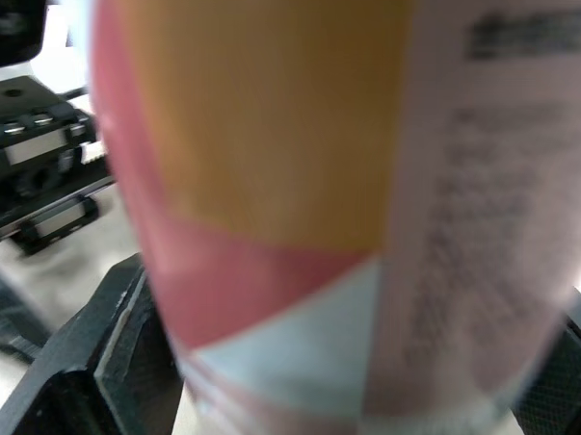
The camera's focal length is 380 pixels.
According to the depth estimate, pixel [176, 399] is 7.5 cm from the camera.
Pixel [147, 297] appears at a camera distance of 6.5 cm.
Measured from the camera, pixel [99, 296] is 6.5 cm away.
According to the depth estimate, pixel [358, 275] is 4.7 cm from the camera.
